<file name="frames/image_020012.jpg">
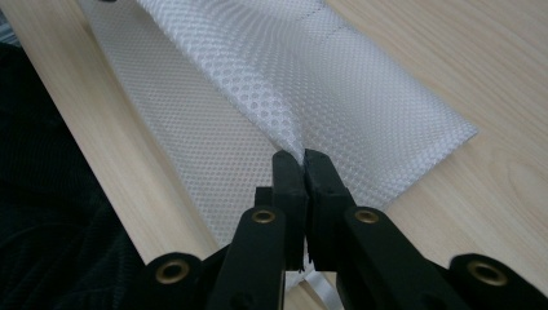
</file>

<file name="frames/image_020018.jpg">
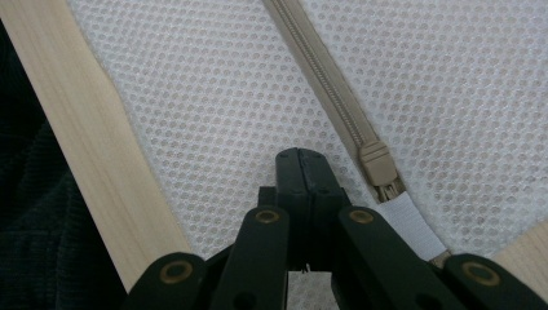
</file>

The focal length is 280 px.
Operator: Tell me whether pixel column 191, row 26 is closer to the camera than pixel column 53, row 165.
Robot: yes
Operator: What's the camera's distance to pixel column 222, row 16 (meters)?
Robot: approx. 0.122 metres
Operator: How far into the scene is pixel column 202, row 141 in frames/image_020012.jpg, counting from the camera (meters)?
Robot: approx. 0.218 metres
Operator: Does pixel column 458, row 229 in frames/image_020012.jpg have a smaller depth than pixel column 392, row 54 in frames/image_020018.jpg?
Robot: no
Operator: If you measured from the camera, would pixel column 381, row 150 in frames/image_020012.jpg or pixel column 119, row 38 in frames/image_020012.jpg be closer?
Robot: pixel column 381, row 150 in frames/image_020012.jpg
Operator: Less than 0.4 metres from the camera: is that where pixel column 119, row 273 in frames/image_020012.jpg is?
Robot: yes
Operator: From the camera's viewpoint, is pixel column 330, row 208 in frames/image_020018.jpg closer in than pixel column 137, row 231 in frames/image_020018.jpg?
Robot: yes
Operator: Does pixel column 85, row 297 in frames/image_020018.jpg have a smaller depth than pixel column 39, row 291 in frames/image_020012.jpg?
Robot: yes
